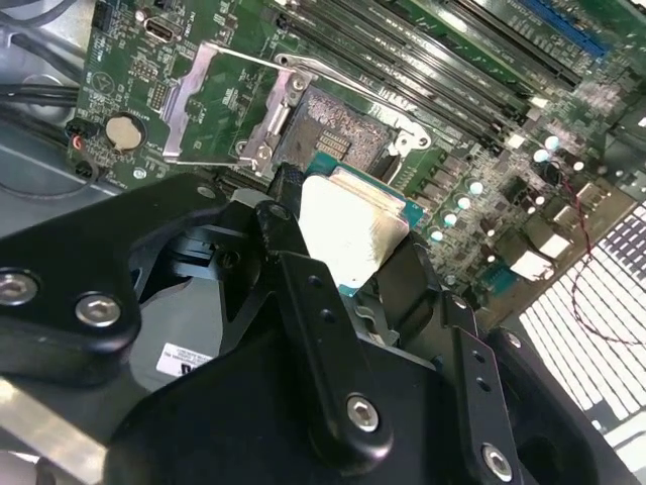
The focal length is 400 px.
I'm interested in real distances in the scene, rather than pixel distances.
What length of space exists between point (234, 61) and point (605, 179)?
231 millimetres

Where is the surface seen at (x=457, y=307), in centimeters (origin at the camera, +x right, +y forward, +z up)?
(3.9, 11.5, -1.9)

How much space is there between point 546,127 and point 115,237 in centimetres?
24.7

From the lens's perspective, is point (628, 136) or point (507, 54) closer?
point (507, 54)

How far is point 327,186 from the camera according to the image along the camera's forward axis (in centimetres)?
13.5

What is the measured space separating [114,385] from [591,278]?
10.12 inches

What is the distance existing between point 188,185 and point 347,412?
68mm

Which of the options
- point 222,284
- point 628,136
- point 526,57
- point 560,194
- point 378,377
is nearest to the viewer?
point 378,377

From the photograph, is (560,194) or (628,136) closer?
(628,136)

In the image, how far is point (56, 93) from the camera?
0.777 feet

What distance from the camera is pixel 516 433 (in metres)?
0.097

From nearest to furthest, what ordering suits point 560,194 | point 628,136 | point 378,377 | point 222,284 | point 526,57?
1. point 378,377
2. point 222,284
3. point 526,57
4. point 628,136
5. point 560,194

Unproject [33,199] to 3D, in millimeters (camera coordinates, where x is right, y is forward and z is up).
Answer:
(-159, 220, 23)

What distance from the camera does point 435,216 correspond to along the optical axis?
0.272m

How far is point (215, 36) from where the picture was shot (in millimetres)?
212

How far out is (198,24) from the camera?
0.683 feet

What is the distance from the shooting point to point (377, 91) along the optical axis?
8.86 inches

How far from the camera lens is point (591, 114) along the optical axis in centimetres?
23.4

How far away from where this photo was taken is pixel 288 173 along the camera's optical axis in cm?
13.4

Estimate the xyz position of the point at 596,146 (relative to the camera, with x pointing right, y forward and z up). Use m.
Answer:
(0.169, 0.243, 0.058)

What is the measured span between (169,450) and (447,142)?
0.231m

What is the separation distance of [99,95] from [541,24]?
0.246 metres
